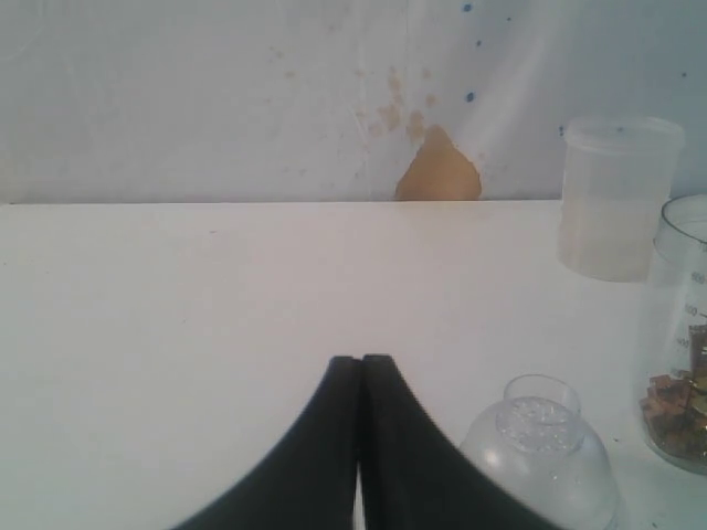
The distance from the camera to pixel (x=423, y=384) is 15.8 inches.
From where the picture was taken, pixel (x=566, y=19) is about 23.3 inches away.
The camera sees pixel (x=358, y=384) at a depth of 3.9 inches.
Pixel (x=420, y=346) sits 17.4 inches from the camera.
